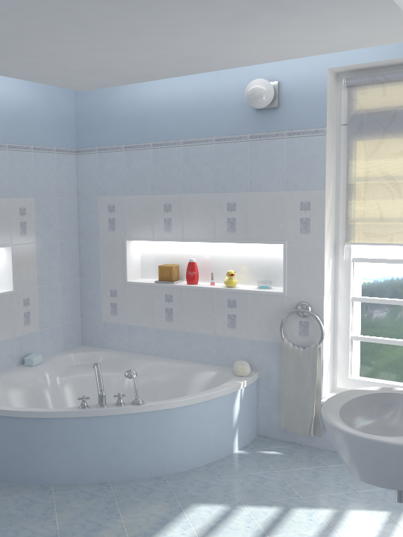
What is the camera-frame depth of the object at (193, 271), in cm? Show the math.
Edge pixels: (192, 259), (192, 284)
True size across the view ≈ 18.8 cm
Size in the image = 284 − 259 = 25 px
Focal length ≈ 620 px
Distance = focal length × true size / size in the image = 620 × 18.8 / 25 = 466.2 cm
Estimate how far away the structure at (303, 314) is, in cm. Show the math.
Edge pixels: (300, 302), (320, 346)
True size across the view ≈ 31.3 cm
Size in the image = √((320 − 300)² + (346 − 302)²) = 48 px
Distance = focal length × true size / size in the image = 620 × 31.3 / 48 = 404.3 cm
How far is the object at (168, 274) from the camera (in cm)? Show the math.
Edge pixels: (158, 273), (179, 273)
True size across the view ≈ 15.8 cm
Size in the image = 179 − 158 = 21 px
Distance = focal length × true size / size in the image = 620 × 15.8 / 21 = 466.5 cm
